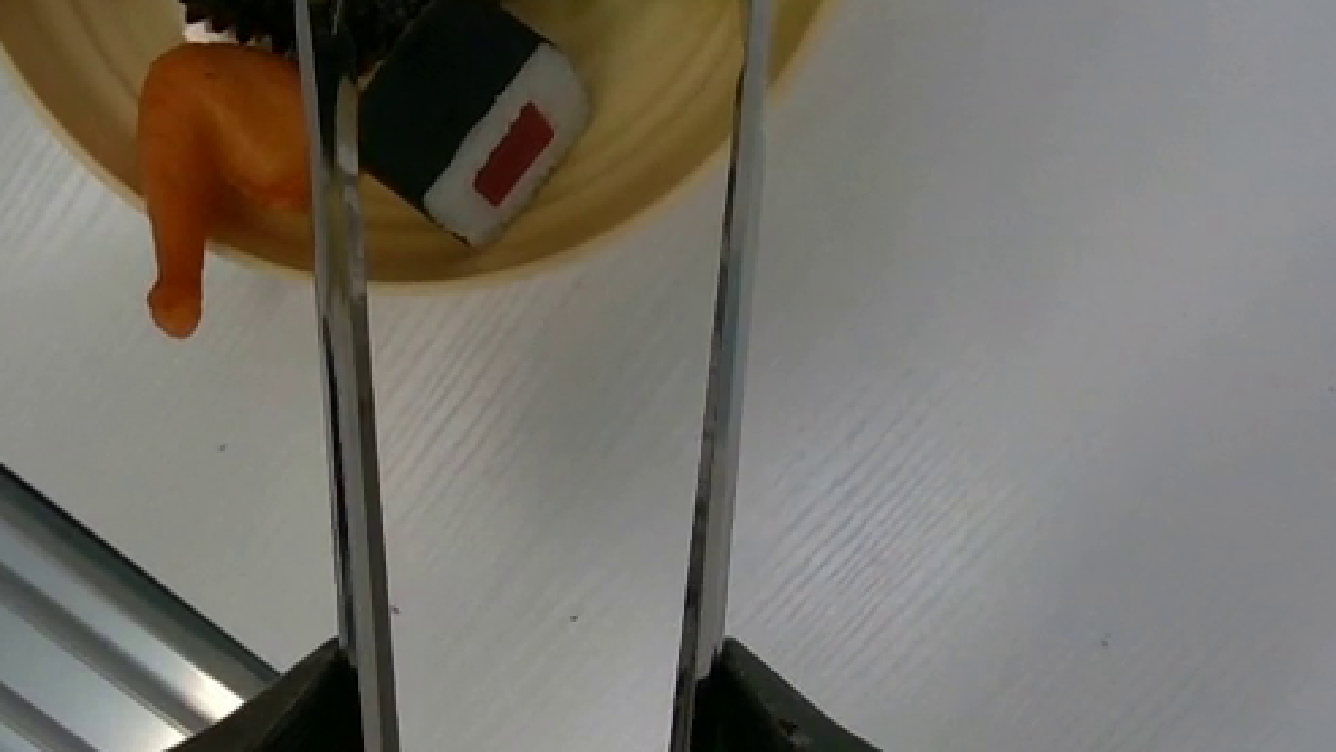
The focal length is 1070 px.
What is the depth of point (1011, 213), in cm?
24.8
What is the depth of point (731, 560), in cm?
27.1
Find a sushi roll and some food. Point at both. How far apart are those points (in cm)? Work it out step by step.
Sushi roll: at (473, 109), depth ≈ 20.4 cm
Food: at (218, 104), depth ≈ 22.3 cm
Offset across the image ≈ 5.6 cm
Depth offset = 22.3 − 20.4 = 1.9 cm
Distance = √(offset across the image² + depth offset²) = √(5.6² + 1.9²) = 5.9 cm
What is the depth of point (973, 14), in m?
0.238
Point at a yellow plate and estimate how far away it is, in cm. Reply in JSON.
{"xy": [80, 23], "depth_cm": 24.0}
